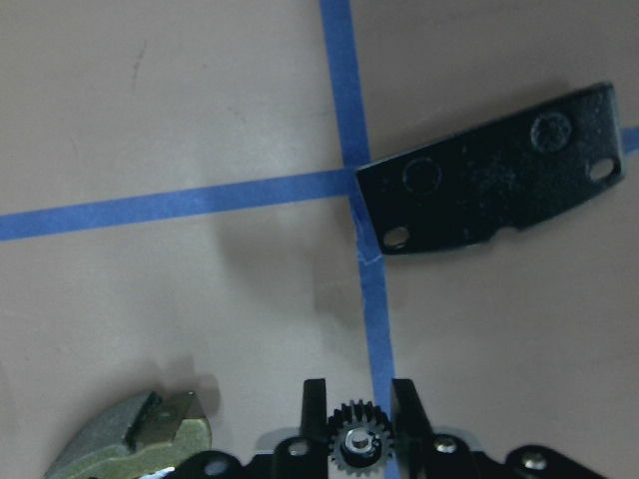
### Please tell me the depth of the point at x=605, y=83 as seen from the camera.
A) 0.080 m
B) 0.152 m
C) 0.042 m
B)

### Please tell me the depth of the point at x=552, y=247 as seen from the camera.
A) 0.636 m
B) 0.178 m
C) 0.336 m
B)

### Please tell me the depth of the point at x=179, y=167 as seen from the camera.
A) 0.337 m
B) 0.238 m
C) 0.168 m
C)

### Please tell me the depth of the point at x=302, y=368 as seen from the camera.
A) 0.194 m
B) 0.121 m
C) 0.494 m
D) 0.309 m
A)

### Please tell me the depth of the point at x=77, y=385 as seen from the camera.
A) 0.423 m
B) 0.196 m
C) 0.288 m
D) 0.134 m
B)

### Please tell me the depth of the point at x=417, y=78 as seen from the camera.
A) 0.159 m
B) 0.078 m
A)

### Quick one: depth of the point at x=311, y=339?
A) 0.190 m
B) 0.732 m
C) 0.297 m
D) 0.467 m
A)

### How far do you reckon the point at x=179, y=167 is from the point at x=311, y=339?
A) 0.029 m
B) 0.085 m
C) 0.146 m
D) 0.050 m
B)

